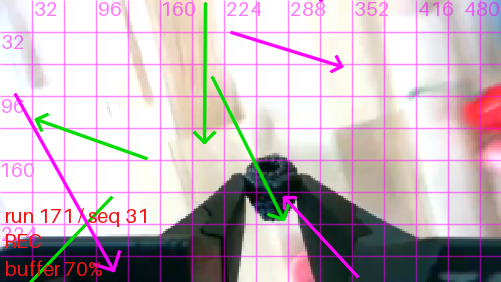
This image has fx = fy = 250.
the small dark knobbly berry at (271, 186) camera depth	9.6 cm
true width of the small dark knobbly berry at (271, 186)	2.2 cm
